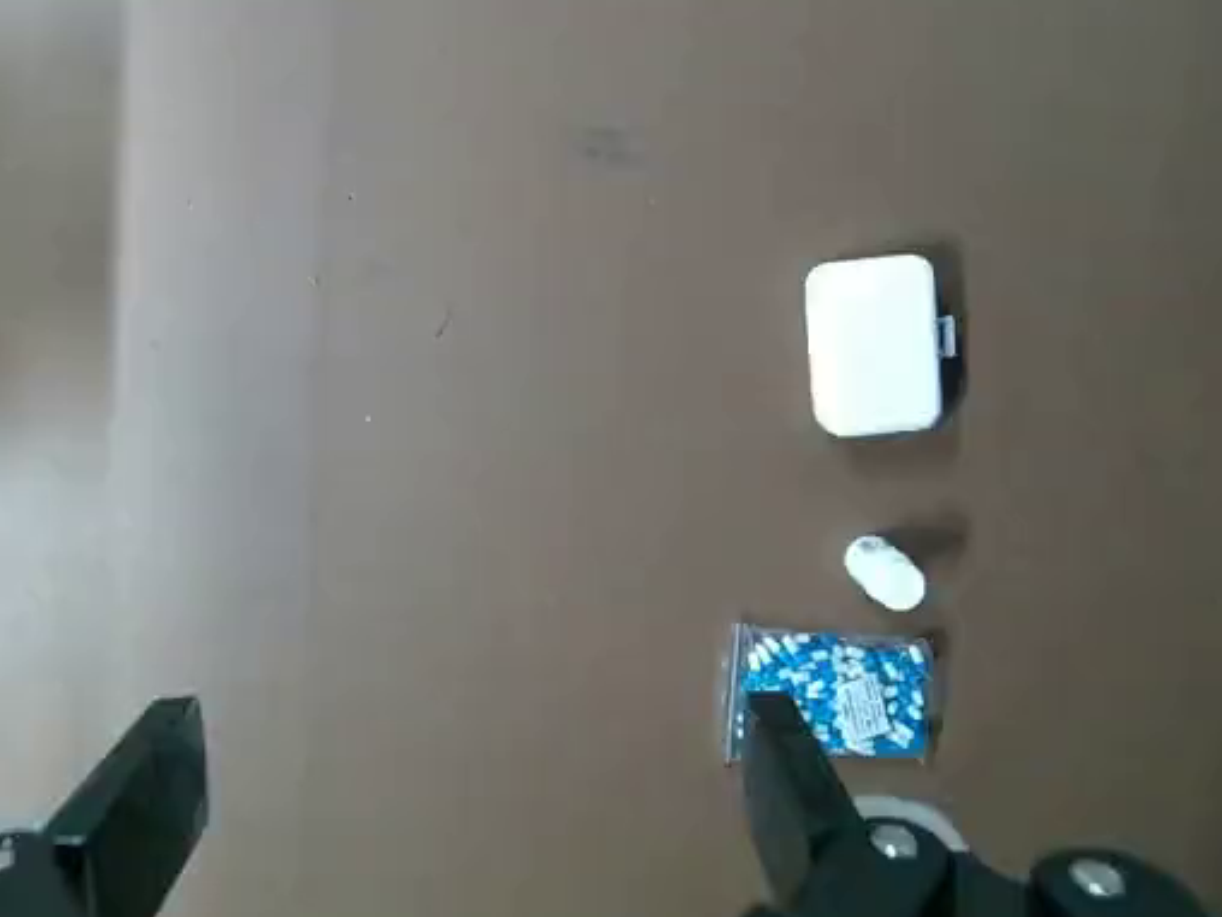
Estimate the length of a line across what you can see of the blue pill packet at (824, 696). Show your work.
Real size: about 13.6 cm
Edge pixels: (731, 692), (932, 702)
Size in pixels = sqrt((932 - 731)^2 + (702 - 692)^2) = 201 px
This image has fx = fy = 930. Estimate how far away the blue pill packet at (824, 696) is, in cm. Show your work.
Depth = focal length * real size / size in pixels = 930 * 13.6 / 201 = 62.9 cm
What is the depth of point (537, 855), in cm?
64.5
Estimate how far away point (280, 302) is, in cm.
59.9
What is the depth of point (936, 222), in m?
0.593
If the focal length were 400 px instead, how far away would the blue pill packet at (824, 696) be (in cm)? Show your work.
Depth = focal length * real size / size in pixels = 400 * 13.6 / 201 = 27.1 cm
